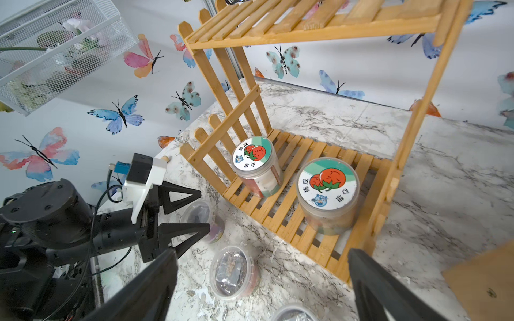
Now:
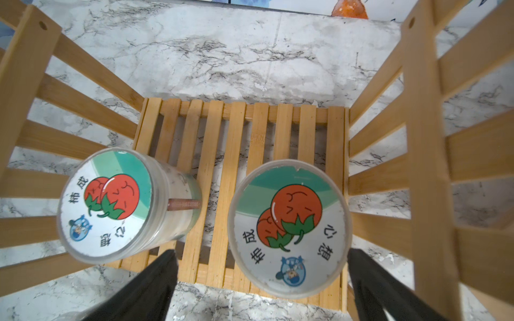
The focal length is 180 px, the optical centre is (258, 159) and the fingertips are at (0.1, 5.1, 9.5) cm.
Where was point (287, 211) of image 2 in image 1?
[327, 177]
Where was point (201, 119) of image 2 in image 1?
[297, 146]
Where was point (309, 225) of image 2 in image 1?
[336, 186]
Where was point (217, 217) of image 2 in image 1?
[287, 196]
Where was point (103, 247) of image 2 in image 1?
[244, 167]
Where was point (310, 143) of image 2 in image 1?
[361, 176]
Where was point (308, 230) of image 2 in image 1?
[334, 187]
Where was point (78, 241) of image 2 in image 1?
[236, 162]
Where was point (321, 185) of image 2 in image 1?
[348, 172]
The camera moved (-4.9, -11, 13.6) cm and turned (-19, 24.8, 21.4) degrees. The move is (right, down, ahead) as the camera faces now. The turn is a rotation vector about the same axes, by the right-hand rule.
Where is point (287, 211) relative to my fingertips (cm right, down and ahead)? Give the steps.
Same point in image 1: (327, 177)
Lens distortion: small
Without the rotation = (327, 177) rotated by (19, -24.8, -21.4) degrees = (239, 106)
Disparity in y = 106 - 211 = -105 px
Pixels from centre = 106 - 159 = -53 px
Depth = (focal length * move down - pixels from centre * move ahead) / disparity = (180 * (-11) - (-53) * 13.6) / (-105) = (-1980 - (-720.8)) / (-105) = -1259.2 / (-105) = 12.0 cm
Right of the camera ~ 1.9 cm
Down from the camera ~ 3.2 cm
Offset = (right, down, depth) - fingertips = (1.9, 3.2, 12.0) - (0.1, 5.1, 9.5) = (1.8, -1.9, 2.5) cm
Between the fingers? no
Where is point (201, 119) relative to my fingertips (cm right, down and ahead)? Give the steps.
Same point in image 1: (297, 146)
Lens distortion: small
Without the rotation = (297, 146) rotated by (19, -24.8, -21.4) degrees = (198, 83)
Disparity in y = 83 - 119 = -36 px
Pixels from centre = 83 - 159 = -76 px
Depth = (focal length * move down - pixels from centre * move ahead) / disparity = (180 * (-11) - (-76) * 13.6) / (-36) = (-1980 - (-1033.6)) / (-36) = -946.4 / (-36) = 26.3 cm
Right of the camera ~ -8.2 cm
Down from the camera ~ -5.4 cm
Offset = (right, down, depth) - fingertips = (-8.2, -5.4, 26.3) - (0.1, 5.1, 9.5) = (-8.3, -10.5, 16.8) cm
Between the fingers? no
